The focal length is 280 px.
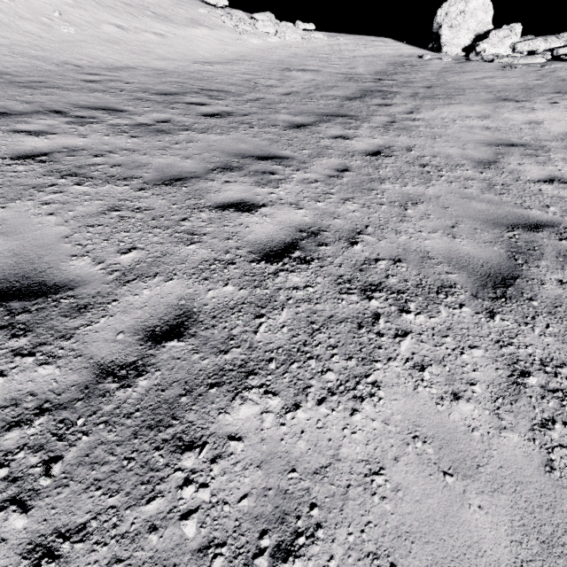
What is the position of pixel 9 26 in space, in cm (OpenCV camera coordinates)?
(-989, -928, 1023)

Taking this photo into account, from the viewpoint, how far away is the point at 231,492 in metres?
1.41

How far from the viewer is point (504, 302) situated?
2.60 metres

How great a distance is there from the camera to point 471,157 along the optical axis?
5855 mm

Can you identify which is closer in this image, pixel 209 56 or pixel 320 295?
pixel 320 295

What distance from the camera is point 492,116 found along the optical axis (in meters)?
8.22

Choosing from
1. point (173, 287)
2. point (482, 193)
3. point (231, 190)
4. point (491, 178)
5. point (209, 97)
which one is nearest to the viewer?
point (173, 287)

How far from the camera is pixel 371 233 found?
3.38 metres

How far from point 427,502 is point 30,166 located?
559 cm

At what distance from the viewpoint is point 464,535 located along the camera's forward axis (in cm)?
136

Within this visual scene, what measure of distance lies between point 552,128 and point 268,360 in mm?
10266

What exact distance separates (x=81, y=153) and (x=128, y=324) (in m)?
3.83

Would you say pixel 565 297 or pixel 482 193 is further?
pixel 482 193

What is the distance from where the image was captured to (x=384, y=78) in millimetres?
12359

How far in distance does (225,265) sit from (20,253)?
1.82 metres

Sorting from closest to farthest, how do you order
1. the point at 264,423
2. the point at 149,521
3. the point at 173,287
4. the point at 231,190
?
the point at 149,521, the point at 264,423, the point at 173,287, the point at 231,190

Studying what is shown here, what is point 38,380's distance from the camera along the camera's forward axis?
68.0 inches

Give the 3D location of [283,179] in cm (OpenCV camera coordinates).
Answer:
(-1, -161, 438)

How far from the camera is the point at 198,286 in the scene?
8.07 ft

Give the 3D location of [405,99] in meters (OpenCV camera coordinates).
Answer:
(4.17, -6.29, 9.70)

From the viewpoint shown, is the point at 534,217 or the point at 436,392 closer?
the point at 436,392

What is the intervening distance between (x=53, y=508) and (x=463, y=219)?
15.4 feet

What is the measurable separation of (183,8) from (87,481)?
2387 centimetres
